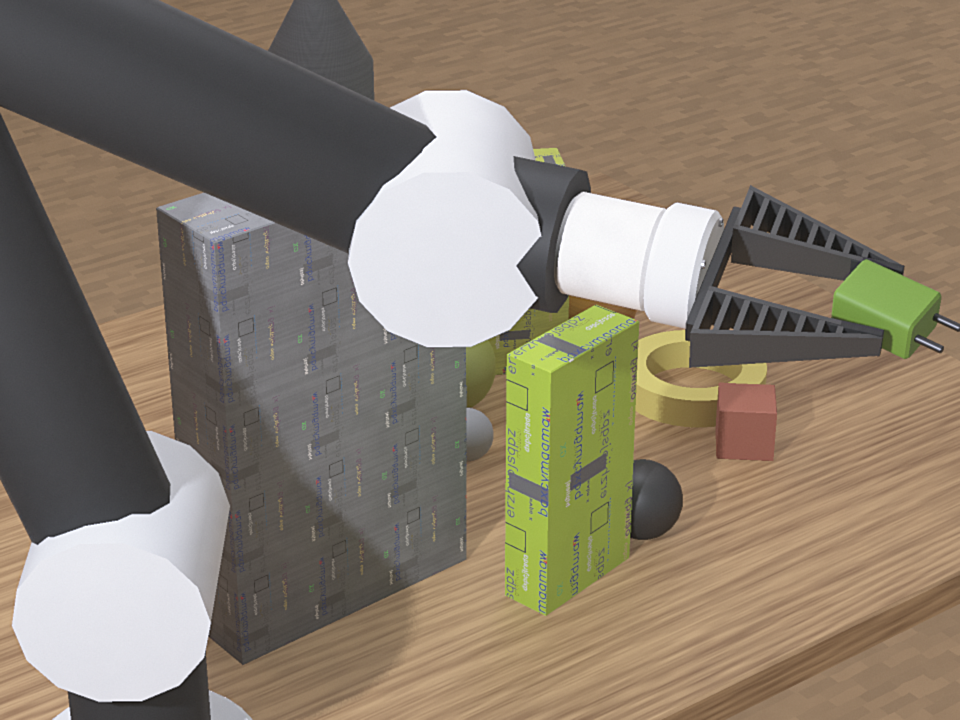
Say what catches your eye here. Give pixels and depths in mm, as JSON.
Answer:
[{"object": "plug", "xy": [891, 308], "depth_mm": 1068}]

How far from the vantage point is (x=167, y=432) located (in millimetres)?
1603

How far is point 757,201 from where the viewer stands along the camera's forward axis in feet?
3.736

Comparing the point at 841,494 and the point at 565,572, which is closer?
the point at 565,572

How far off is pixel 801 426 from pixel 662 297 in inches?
21.62

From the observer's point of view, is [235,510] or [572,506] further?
[572,506]

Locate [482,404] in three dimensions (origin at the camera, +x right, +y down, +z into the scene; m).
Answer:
(0.002, 0.035, 1.641)

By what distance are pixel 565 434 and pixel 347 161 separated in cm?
32.7

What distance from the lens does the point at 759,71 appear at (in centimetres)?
448.4

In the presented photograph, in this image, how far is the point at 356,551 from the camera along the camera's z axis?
1.376 m

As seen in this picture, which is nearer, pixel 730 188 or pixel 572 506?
pixel 572 506

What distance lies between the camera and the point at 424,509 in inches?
55.26

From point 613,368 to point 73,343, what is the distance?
41.6cm

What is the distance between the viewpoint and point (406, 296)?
1.111 metres

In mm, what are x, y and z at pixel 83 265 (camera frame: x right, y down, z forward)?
(-695, -166, 3660)

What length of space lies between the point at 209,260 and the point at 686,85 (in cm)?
329.7

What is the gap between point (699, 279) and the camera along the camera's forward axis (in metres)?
1.088

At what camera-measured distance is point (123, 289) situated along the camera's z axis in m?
3.580
